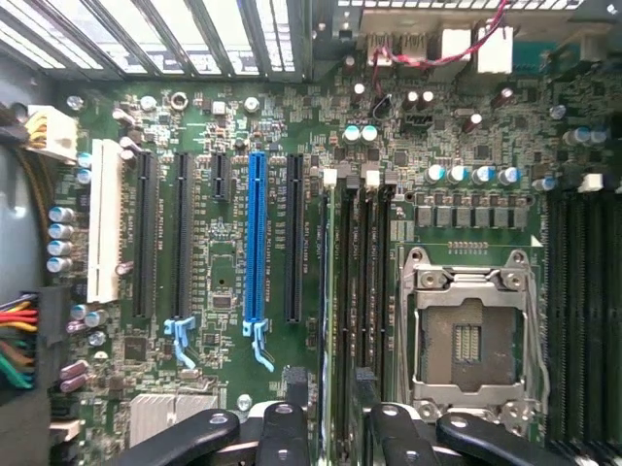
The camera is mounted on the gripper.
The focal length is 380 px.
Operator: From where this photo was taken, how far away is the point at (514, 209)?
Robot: Around 20.6 centimeters.
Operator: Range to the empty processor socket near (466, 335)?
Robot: Depth: 20.8 centimeters.
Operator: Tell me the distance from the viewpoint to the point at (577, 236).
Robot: Roughly 20.8 centimeters from the viewpoint.
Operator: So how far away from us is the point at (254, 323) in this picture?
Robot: Roughly 20.2 centimeters from the viewpoint.
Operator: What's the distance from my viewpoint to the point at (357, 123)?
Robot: 21.4 centimeters or so.
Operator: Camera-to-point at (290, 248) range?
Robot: Somewhere near 20.7 centimeters.
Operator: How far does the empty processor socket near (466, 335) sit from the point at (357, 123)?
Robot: Around 13.1 centimeters.
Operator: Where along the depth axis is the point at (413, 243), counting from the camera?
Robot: Approximately 21.1 centimeters.
